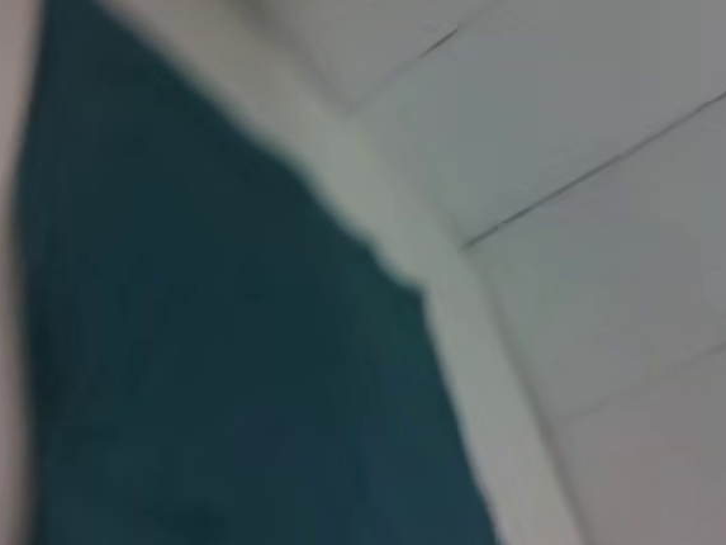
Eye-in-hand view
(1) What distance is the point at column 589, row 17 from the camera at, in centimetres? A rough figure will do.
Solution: 106 cm
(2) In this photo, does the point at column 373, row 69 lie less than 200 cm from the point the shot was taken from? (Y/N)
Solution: Y
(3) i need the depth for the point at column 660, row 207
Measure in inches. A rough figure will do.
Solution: 46 in
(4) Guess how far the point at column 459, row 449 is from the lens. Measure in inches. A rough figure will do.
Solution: 29 in
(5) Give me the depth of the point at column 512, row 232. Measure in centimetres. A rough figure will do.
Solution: 131 cm
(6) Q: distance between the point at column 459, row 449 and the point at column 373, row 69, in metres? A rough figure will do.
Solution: 0.55 m
